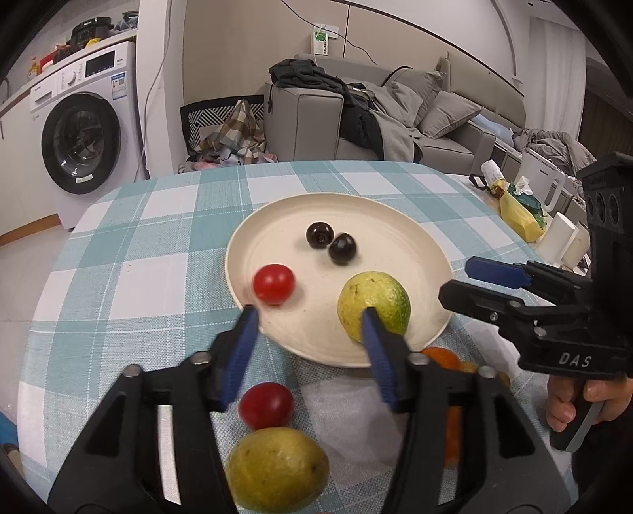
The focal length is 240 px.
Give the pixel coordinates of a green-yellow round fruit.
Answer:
(374, 303)

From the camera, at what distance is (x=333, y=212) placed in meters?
0.27

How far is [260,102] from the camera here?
4.251 ft

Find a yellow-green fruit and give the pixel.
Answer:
(277, 469)

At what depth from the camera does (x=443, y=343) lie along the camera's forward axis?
0.538 ft

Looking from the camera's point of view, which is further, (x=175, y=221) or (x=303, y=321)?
(x=175, y=221)

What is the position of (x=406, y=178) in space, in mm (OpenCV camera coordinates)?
(177, -126, 401)

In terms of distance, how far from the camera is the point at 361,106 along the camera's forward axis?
2.864 feet

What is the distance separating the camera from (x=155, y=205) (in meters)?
0.28

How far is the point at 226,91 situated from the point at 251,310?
1.55 meters

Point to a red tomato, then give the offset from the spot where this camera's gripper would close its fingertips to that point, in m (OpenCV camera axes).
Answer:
(274, 284), offset (-0.024, -0.010, 0.036)

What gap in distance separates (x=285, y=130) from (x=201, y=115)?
2.223 ft

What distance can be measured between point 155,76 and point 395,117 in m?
1.11

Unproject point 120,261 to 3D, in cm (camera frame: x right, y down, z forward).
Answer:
(-19.6, 1.4, 19.6)

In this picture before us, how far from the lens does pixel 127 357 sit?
129mm

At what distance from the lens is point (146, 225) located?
0.24 meters

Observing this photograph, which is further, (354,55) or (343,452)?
(354,55)

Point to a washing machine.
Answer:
(79, 138)

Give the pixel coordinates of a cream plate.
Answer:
(396,233)

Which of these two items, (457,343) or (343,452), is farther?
(457,343)

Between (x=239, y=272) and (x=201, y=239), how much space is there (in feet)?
0.26

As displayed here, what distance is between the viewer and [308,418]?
121 mm
